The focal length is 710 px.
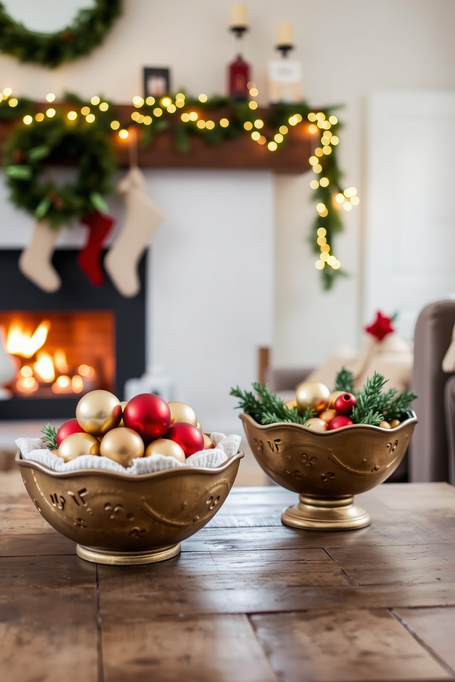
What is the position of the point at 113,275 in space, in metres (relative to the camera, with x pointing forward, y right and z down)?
(3.33, -0.53, -0.31)

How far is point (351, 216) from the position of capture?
380 centimetres

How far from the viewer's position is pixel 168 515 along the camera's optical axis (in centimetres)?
74

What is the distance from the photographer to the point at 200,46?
358cm

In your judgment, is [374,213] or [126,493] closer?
[126,493]

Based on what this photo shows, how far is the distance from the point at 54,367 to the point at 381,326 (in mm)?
1824

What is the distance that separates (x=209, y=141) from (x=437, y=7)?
5.08ft

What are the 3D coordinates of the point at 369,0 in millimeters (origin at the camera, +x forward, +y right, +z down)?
(3717, 744, -1781)

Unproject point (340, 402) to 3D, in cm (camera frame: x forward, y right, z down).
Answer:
(93, 15, 8)

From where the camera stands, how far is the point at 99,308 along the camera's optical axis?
3.52 metres

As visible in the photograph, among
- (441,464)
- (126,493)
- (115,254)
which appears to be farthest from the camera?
(115,254)

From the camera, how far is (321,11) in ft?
12.1

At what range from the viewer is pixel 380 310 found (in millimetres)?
3785

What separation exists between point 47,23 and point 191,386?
191 cm

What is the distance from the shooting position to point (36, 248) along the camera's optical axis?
3.29 meters

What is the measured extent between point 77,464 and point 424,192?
3.46 m

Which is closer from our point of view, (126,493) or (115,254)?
(126,493)

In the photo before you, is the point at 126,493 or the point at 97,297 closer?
the point at 126,493

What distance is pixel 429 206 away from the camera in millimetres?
3840

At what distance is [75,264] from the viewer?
3.46m

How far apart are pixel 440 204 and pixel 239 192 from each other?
3.80 feet

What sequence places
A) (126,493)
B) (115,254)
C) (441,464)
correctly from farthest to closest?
(115,254), (441,464), (126,493)

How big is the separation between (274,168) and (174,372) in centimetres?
109
